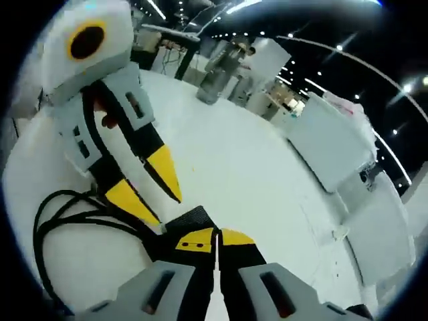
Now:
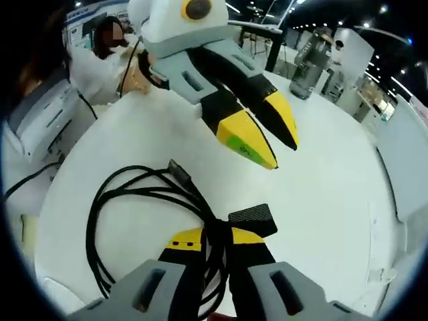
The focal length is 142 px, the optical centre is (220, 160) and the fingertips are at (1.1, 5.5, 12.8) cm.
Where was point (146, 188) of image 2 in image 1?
[79, 215]
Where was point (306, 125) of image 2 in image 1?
[214, 129]
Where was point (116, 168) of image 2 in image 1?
[45, 196]
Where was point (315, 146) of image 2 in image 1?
[226, 147]
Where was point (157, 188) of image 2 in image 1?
[89, 212]
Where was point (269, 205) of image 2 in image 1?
[203, 206]
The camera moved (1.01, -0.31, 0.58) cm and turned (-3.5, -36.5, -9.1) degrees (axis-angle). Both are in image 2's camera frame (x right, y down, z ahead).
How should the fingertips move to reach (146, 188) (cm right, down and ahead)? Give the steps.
In image 1: (79, 215)
Lens distortion: too large to triangulate
Depth ≈ 13.4 cm
Right of the camera ≈ -7.9 cm
Down from the camera ≈ 3.0 cm
Offset = (right, down, depth) − fingertips = (-7.9, 3.0, 13.4) − (1.1, 5.5, 12.8) = (-9.0, -2.5, 0.6) cm
Would the fingertips close on that exact spot? no
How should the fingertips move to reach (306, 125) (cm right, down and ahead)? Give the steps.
In image 1: (214, 129)
Lens distortion: too large to triangulate
Depth ≈ 25.7 cm
Right of the camera ≈ 18.5 cm
Down from the camera ≈ -7.6 cm
Offset = (right, down, depth) − fingertips = (18.5, -7.6, 25.7) − (1.1, 5.5, 12.8) = (17.4, -13.1, 12.9) cm
Would the fingertips close on that exact spot? no
